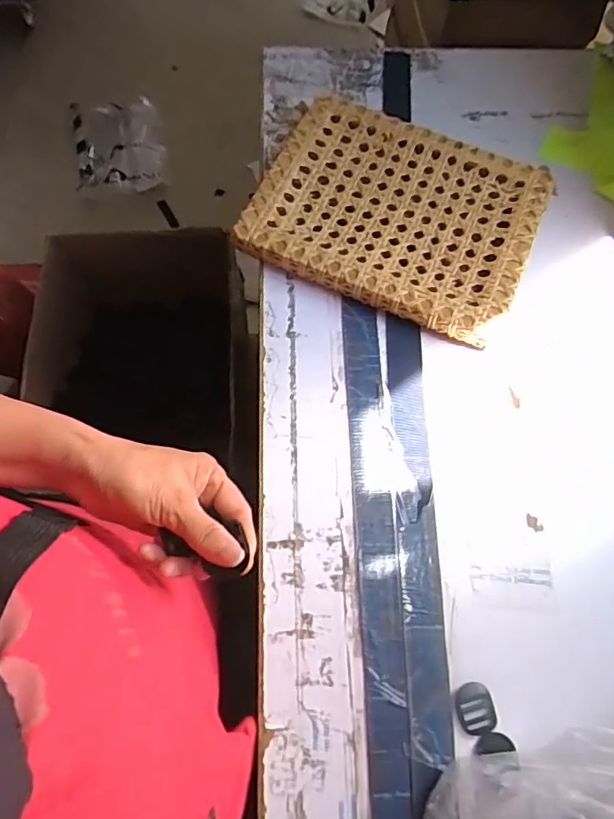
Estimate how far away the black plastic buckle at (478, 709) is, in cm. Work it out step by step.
Endpoints: (467, 682), (481, 735)
True size ~ 4.7 cm
Apparent size = sqrt((481 - 467)**2 + (735 - 682)**2) = 55 px
Focal length ~ 550 px
Depth = focal length * true size / apparent size = 550 * 4.7 / 55 = 47.0 cm
